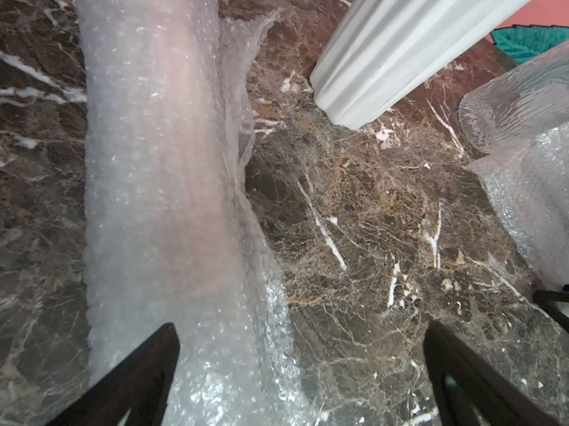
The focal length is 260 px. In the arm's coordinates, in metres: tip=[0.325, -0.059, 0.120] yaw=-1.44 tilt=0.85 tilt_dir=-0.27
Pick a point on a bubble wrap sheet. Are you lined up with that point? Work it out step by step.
Bubble wrap sheet: at (180, 262)
Going straight down, the gripper lands at: (251, 310)
Offset right in the picture ≈ -0.043 m
Offset up in the picture ≈ 0.026 m
Picture right, in the arm's axes = (cos(yaw), sin(yaw)) = (cos(-1.44), sin(-1.44)) = (0.130, -0.991)
Picture up, in the arm's axes = (-sin(yaw), cos(yaw)) = (0.991, 0.130)
Move = offset right · picture right + offset up · picture up = -0.043 · (0.130, -0.991) + 0.026 · (0.991, 0.130) = (0.020, 0.046) m
Goal = tip + move = (0.325, -0.059) + (0.020, 0.046) = (0.345, -0.013) m
Distance to move = √(0.020² + 0.046²) = 0.050 m
Lined up (within 0.02 m)? 0.050 ≥ 0.02, so no
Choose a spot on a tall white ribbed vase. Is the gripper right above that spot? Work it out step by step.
Tall white ribbed vase: at (419, 13)
Going straight down, the gripper lands at: (251, 310)
Offset right in the picture ≈ 0.068 m
Offset up in the picture ≈ 0.156 m
Picture right, in the arm's axes = (cos(yaw), sin(yaw)) = (cos(-1.44), sin(-1.44)) = (0.130, -0.991)
Picture up, in the arm's axes = (-sin(yaw), cos(yaw)) = (0.991, 0.130)
Move = offset right · picture right + offset up · picture up = 0.068 · (0.130, -0.991) + 0.156 · (0.991, 0.130) = (0.163, -0.047) m
Goal = tip + move = (0.325, -0.059) + (0.163, -0.047) = (0.488, -0.106) m
Distance to move = √(0.163² + (-0.047)²) = 0.170 m
Lined up (within 0.02 m)? 0.170 ≥ 0.02, so no
